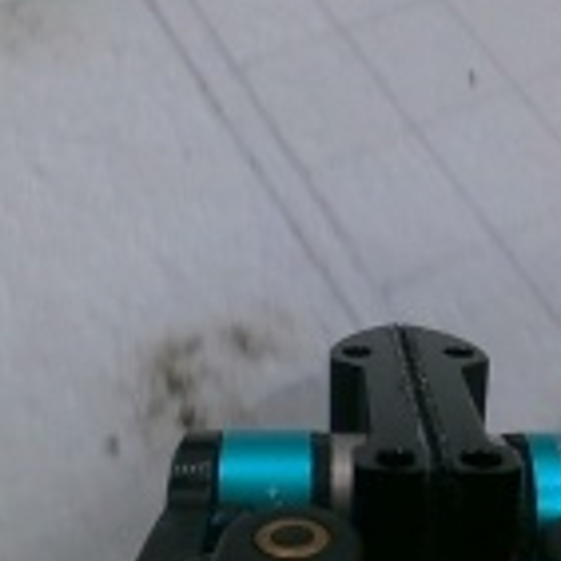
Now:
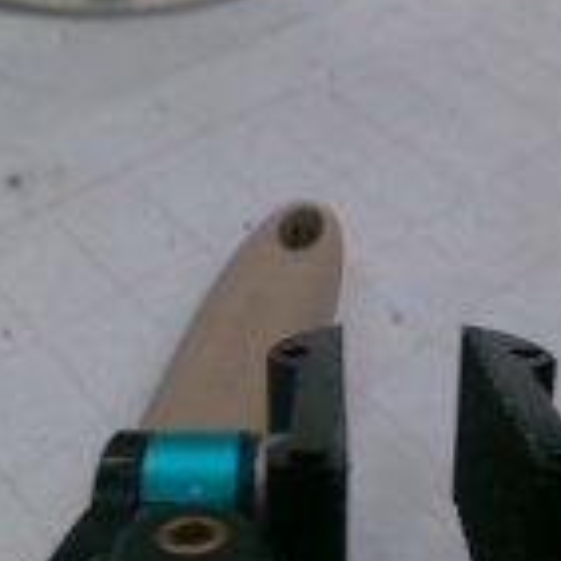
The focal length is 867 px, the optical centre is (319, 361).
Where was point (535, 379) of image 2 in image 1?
on the gripper
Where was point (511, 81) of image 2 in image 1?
out of view
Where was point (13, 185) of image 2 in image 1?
out of view
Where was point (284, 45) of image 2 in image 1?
out of view
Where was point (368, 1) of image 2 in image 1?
out of view
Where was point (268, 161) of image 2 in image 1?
out of view
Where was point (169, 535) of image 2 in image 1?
on the gripper
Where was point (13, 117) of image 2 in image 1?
out of view
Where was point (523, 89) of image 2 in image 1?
out of view
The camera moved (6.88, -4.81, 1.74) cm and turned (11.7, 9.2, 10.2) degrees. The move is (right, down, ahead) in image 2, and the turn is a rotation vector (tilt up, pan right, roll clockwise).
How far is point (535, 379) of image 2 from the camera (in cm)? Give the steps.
Same point in image 1: it moves with the camera, so can't triangulate
Depth ≈ 9.1 cm
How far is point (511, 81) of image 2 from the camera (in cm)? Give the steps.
Same point in image 1: out of view, so can't triangulate
Depth ≈ 23.1 cm
